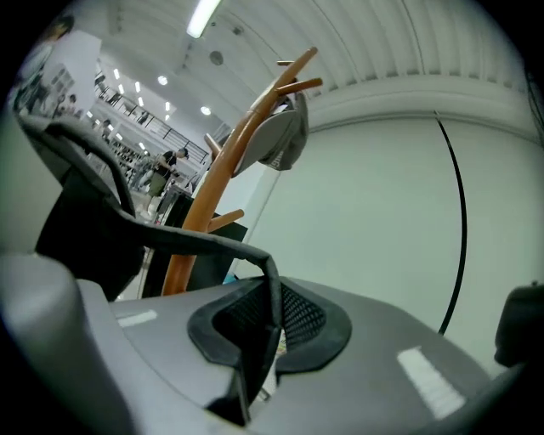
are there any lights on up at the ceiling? Yes, several are on.
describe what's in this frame A tilted fisheye view of a bright indoor space, with grey and black gripper parts up close, a wooden coat rack holding a grey cap, a pale wall on the right and people in the background on the left.
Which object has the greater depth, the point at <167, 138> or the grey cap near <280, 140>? point at <167, 138>
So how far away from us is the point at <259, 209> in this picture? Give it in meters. 1.49
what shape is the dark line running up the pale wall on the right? Long, thin and curved
